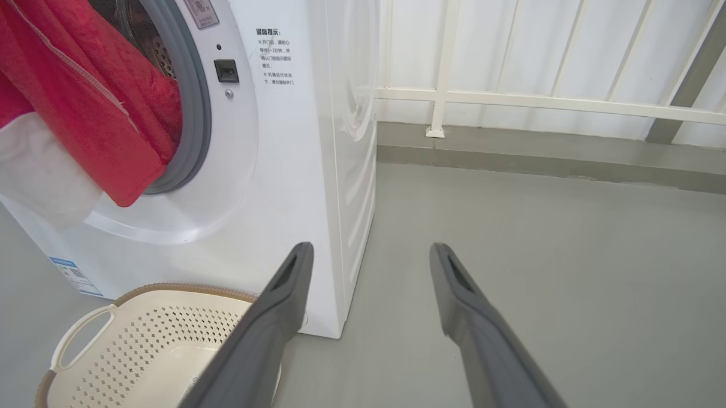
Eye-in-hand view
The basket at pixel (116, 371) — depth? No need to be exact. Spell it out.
Forty-four centimetres

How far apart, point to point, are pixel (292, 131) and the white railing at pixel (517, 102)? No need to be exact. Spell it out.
Ninety-seven centimetres

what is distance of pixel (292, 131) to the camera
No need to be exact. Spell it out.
Twenty-nine centimetres

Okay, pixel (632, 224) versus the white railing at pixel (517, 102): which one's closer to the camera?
Pixel (632, 224)

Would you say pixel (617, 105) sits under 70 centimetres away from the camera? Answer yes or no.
No

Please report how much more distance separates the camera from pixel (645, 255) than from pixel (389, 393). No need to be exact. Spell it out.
Twenty-three centimetres

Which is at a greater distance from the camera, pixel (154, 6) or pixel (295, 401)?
Pixel (295, 401)

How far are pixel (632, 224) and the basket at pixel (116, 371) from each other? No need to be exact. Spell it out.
One hundred nineteen centimetres

